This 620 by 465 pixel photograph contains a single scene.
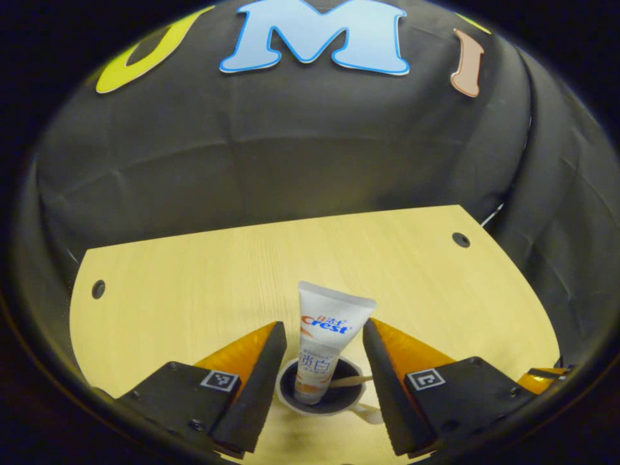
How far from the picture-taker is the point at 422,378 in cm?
5.2

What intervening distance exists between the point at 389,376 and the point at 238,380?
0.066 m

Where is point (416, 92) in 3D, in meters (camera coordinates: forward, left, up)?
(0.297, -0.221, 0.344)

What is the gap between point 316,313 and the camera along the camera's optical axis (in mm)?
102

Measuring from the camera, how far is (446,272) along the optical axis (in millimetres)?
316

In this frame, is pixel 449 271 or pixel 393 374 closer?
pixel 393 374

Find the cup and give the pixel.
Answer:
(319,397)

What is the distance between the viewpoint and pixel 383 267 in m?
0.305

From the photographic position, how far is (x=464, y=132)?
1.126ft

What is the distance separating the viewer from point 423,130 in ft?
1.204

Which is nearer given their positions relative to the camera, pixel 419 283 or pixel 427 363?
pixel 427 363

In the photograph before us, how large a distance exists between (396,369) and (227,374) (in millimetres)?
76

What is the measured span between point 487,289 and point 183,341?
0.569 metres

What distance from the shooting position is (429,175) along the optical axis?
1.515ft

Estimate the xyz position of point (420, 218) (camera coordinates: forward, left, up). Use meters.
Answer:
(0.417, -0.247, 0.037)

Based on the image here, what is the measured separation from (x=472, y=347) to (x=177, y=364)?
38.3cm

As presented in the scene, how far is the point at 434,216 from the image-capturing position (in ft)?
1.447

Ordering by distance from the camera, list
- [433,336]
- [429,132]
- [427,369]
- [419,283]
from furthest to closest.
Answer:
[429,132] > [419,283] > [433,336] > [427,369]
